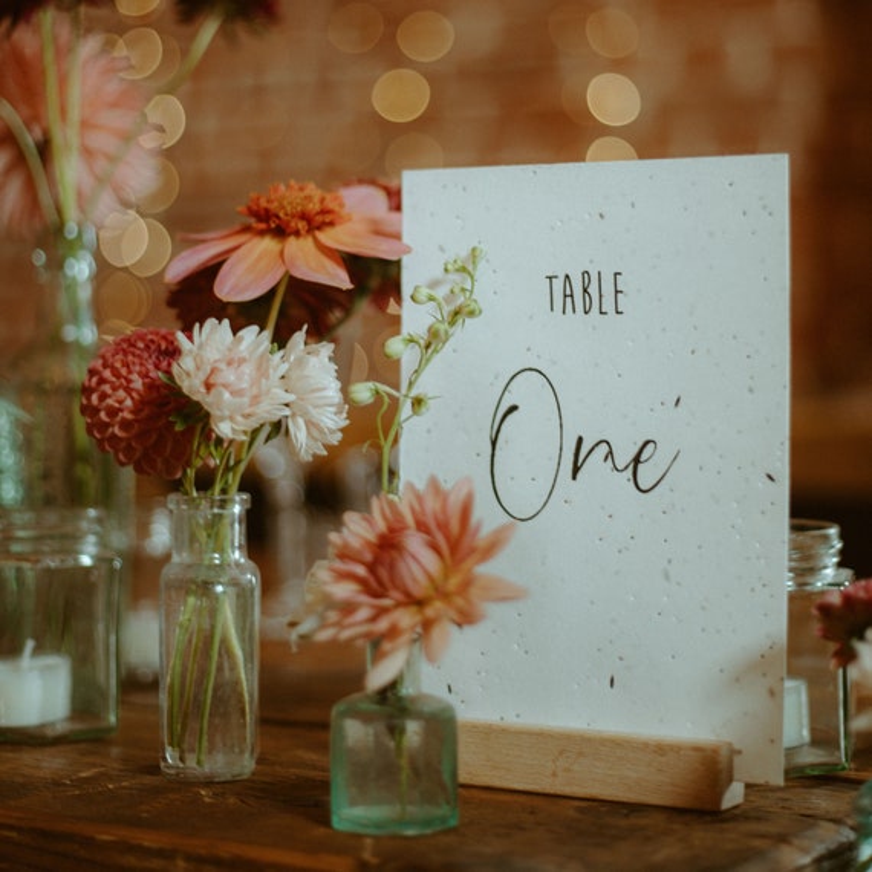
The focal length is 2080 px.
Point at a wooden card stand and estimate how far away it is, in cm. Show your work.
Pixel: (600, 767)
Opposite edges: (459, 751), (744, 785)
Apparent size = sqrt((744 - 459)^2 + (785 - 751)^2) = 287 px
Actual size ≈ 9.3 cm
Distance from the camera = focal length * actual size / apparent size = 2080 * 9.3 / 287 = 67.4 cm
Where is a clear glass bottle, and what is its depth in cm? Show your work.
Pixel: (208, 641)
Opposite edges: (208, 497), (208, 779)
Apparent size = 779 - 497 = 282 px
Actual size ≈ 9.8 cm
Distance from the camera = focal length * actual size / apparent size = 2080 * 9.8 / 282 = 72.3 cm
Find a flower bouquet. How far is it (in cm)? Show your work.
Pixel: (219, 439)
Opposite edges: (169, 774), (279, 187)
Apparent size = sqrt((279 - 169)^2 + (774 - 187)^2) = 597 px
Actual size ≈ 20.6 cm
Distance from the camera = focal length * actual size / apparent size = 2080 * 20.6 / 597 = 71.8 cm
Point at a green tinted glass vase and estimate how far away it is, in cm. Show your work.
Pixel: (393, 759)
Opposite edges: (387, 834), (416, 644)
Apparent size = sqrt((416 - 387)^2 + (834 - 644)^2) = 192 px
Actual size ≈ 5.8 cm
Distance from the camera = focal length * actual size / apparent size = 2080 * 5.8 / 192 = 62.8 cm
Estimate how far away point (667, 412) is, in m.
0.691
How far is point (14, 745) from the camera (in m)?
0.781
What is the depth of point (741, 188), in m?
0.687
